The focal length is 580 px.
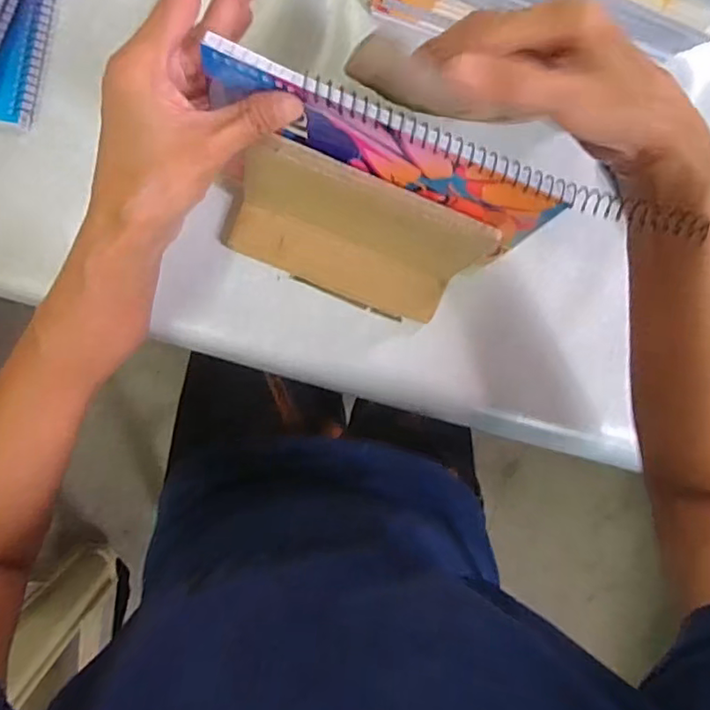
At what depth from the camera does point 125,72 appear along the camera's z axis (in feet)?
0.865

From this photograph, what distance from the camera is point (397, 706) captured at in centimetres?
25.3

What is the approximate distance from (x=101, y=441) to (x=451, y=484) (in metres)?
0.853

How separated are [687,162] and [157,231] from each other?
0.868 feet

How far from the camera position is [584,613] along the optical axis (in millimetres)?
1356

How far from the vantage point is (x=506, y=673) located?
268 mm

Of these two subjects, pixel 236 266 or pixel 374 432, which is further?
pixel 374 432

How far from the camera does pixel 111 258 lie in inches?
11.26

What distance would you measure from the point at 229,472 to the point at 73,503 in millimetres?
764

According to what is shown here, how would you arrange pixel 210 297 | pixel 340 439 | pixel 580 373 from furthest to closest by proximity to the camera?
pixel 340 439 → pixel 580 373 → pixel 210 297

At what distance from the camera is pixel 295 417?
61.8 centimetres

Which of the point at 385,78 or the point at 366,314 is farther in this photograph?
the point at 366,314

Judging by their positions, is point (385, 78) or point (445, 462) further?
point (445, 462)

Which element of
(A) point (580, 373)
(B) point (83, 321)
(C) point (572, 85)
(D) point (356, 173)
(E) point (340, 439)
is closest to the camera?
(C) point (572, 85)

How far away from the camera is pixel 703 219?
0.292 m

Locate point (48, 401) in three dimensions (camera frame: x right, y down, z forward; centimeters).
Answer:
(-16.2, 2.4, 30.7)

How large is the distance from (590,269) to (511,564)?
3.809ft

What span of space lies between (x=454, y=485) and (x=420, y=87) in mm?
428

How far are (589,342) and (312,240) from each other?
23.4 cm

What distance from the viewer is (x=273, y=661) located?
0.883ft

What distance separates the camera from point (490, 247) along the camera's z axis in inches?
13.43

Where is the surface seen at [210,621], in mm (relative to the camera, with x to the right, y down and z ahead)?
(-72, 134, 291)

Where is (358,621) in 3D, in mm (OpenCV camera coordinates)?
(2, 138, 301)
